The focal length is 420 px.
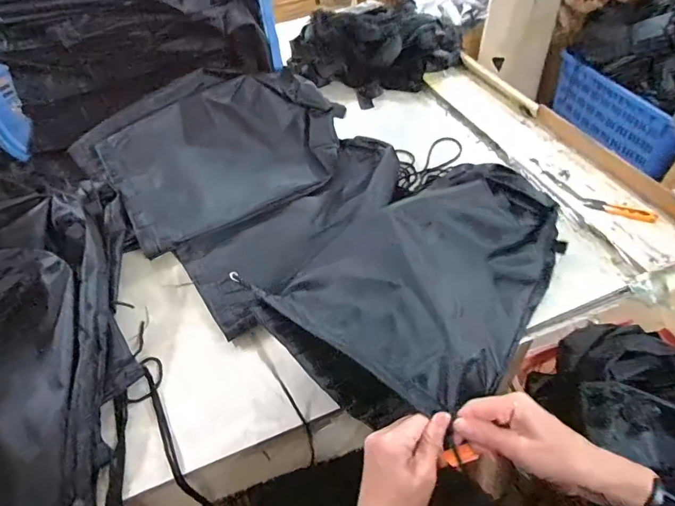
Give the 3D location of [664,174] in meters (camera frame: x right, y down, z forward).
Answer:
(1.107, -0.266, 1.427)

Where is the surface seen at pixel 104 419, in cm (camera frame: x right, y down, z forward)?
(-28.4, 20.3, 51.5)

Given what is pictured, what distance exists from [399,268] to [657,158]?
1.42 meters

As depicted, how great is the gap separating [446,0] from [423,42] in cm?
100.0

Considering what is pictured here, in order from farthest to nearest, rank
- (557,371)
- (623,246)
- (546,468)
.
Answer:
1. (557,371)
2. (623,246)
3. (546,468)

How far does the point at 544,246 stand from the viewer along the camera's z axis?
0.59 meters

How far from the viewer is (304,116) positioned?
80.3 cm

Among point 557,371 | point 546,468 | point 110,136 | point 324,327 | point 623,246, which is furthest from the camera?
point 557,371

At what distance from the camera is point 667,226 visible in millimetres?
616

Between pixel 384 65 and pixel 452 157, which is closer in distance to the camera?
pixel 452 157

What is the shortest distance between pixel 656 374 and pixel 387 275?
2.208ft

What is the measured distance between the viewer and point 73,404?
1.582 ft

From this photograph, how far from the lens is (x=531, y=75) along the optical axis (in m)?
1.76

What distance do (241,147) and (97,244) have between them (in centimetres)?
31.3

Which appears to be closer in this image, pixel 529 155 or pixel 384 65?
pixel 529 155

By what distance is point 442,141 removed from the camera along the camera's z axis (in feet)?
2.72

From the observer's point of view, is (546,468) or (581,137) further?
(581,137)

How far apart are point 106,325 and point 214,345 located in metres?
0.14

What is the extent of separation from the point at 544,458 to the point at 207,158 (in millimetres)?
692

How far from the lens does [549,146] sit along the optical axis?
765 millimetres

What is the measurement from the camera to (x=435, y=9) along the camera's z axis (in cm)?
179.3

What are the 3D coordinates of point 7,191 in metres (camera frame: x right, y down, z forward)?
(-0.524, -0.098, 0.670)

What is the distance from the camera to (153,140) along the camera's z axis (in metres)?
0.75
